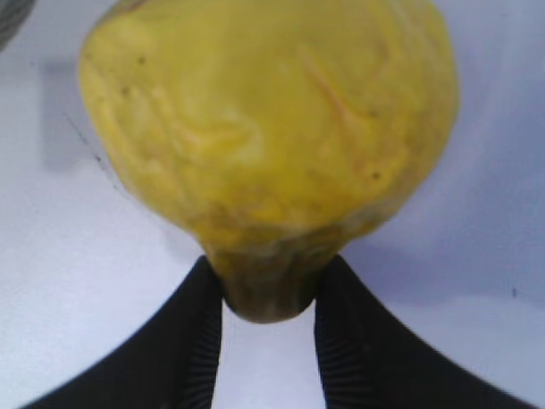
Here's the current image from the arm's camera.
* **line length the surface at (x=271, y=237) to the surface at (x=240, y=72):** 3.3 cm
* **line length the surface at (x=338, y=76) to the surface at (x=163, y=284):** 9.1 cm
* **line length the surface at (x=331, y=179) to the surface at (x=531, y=212):** 8.1 cm
* **range to the surface at (x=531, y=212):** 13.1 cm
* **estimated depth of the surface at (x=271, y=237):** 8.9 cm
* **depth separation the surface at (x=280, y=92) to the surface at (x=163, y=284):** 6.4 cm
* **the surface at (x=240, y=72) depth estimate:** 7.7 cm
